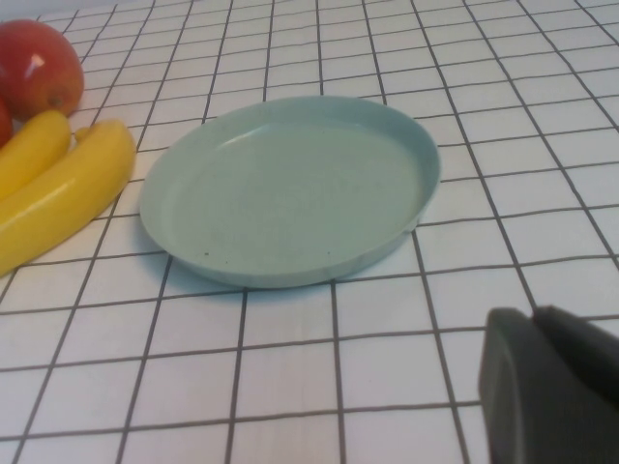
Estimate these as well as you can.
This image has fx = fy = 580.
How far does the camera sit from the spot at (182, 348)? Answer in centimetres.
31.2 centimetres
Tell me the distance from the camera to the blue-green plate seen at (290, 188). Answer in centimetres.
39.9 centimetres
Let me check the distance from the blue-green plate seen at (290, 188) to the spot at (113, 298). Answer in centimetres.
13.4 centimetres
